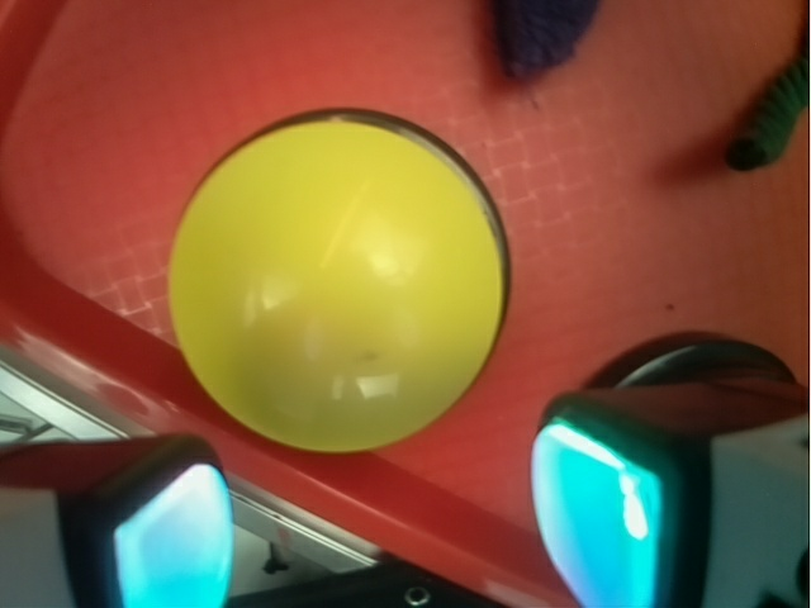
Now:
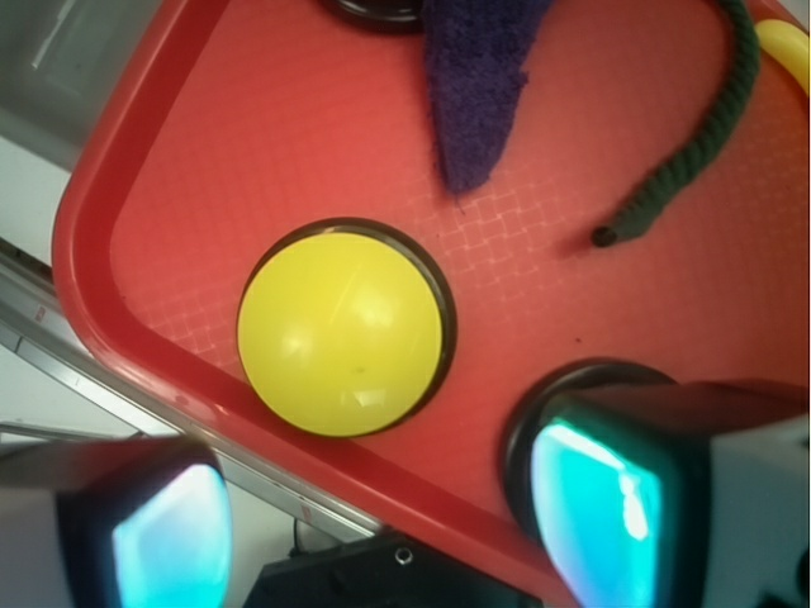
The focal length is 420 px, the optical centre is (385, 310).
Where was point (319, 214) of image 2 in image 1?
[304, 105]
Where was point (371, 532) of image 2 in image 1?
[370, 559]
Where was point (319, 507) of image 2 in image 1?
[300, 527]
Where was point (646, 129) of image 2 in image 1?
[769, 21]
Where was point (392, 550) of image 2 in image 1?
[401, 589]
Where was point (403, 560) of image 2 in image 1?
[416, 601]
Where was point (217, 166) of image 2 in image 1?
[148, 32]
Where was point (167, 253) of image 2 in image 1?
[78, 168]
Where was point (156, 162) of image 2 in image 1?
[63, 32]
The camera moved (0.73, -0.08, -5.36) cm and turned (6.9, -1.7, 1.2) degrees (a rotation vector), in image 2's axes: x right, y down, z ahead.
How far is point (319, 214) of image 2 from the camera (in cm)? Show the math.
Same point in image 1: (304, 105)
Lens distortion: small
With the camera's turn undone = (304, 105) rotated by (-6.9, 1.7, -1.2) degrees = (317, 167)
Parallax in y = 167 - 214 = -47 px
Pixels from centre = 167 - 310 = -143 px
Depth = (focal length * move down - pixels from centre * move ahead) / parallax = (420 * (-0.08) - (-143) * (-5.36)) / (-47) = (-33.6 - 766.48) / (-47) = -800.08 / (-47) = 17.0 cm
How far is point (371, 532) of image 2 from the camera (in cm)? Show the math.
Same point in image 1: (370, 559)
Lens distortion: small
With the camera's turn undone = (370, 559) rotated by (-6.9, 1.7, -1.2) degrees = (388, 633)
Parallax in y = 633 - 532 = 101 px
Pixels from centre = 633 - 310 = 323 px
Depth = (focal length * move down - pixels from centre * move ahead) / parallax = (420 * (-0.08) - 323 * (-5.36)) / 101 = (-33.6 - (-1731.28)) / 101 = 1697.68 / 101 = 16.8 cm
